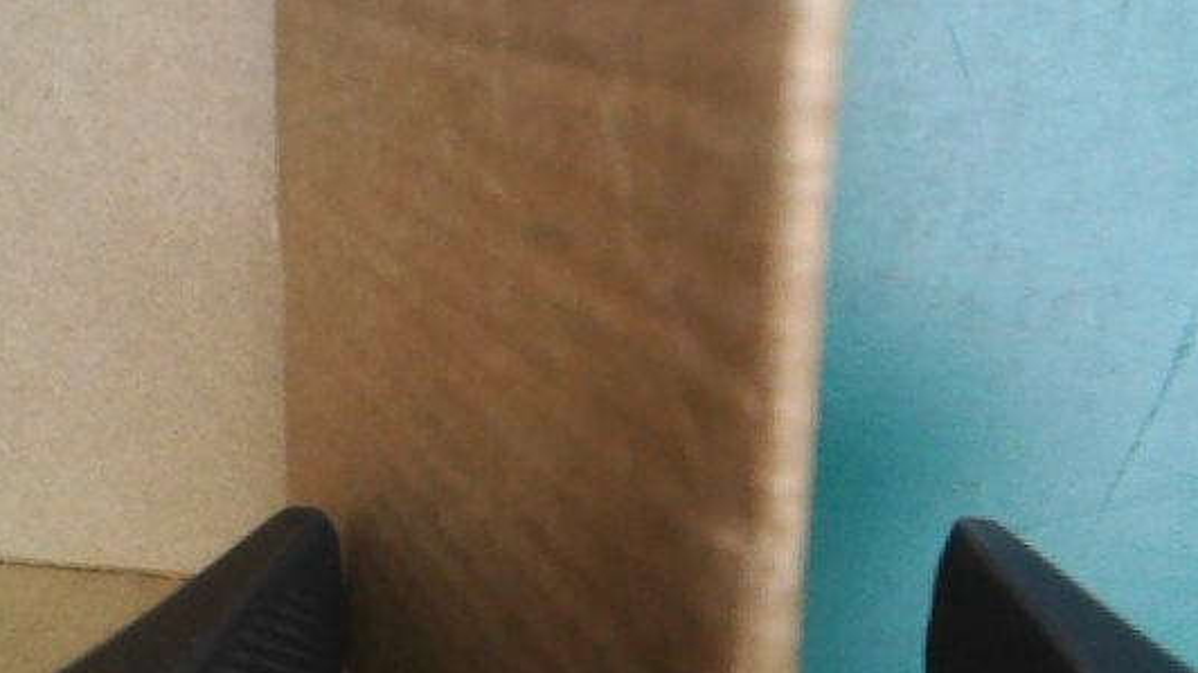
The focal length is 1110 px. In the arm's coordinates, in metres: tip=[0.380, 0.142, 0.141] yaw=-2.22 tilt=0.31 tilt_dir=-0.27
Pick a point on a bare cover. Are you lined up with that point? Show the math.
Bare cover: at (1082, 149)
Where the gripper would land: (637, 593)
Offset right in the picture ≈ 0.059 m
Offset up in the picture ≈ 0.054 m
Picture right, in the arm's axes = (cos(yaw), sin(yaw)) = (cos(-2.22), sin(-2.22)) = (-0.605, -0.797)
Picture up, in the arm's axes = (-sin(yaw), cos(yaw)) = (0.797, -0.605)
Move = offset right · picture right + offset up · picture up = 0.059 · (-0.605, -0.797) + 0.054 · (0.797, -0.605) = (0.007, -0.080) m
Goal = tip + move = (0.380, 0.142) + (0.007, -0.080) = (0.387, 0.062) m
Length of the move = √(0.007² + (-0.080)²) = 0.080 m
Lined up (within 0.02 m)? 0.080 ≥ 0.02, so no
